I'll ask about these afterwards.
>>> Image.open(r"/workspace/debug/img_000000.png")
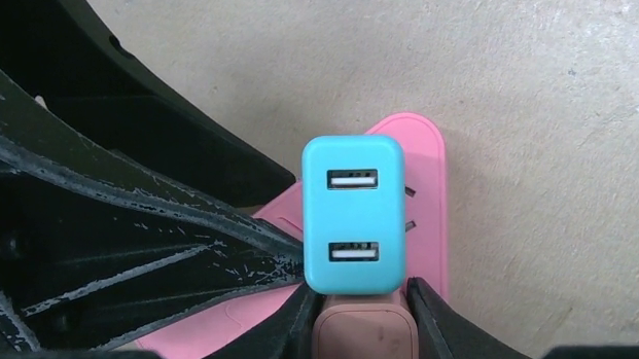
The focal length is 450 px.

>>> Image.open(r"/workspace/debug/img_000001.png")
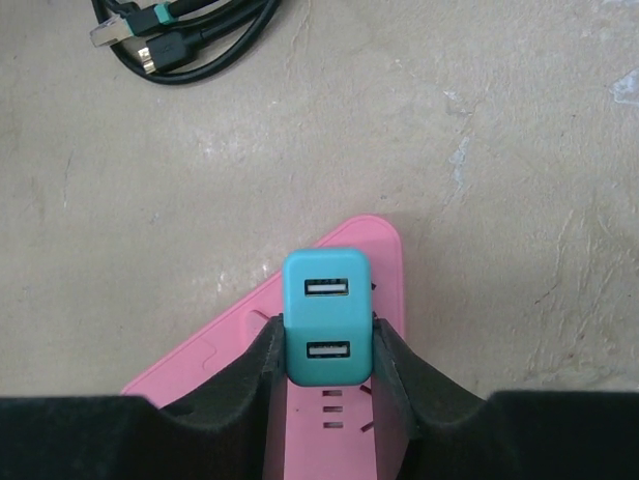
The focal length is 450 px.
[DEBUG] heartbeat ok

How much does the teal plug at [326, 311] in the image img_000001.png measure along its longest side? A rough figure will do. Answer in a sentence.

I'd put the teal plug at [326, 311] in the image img_000001.png at 4 cm.

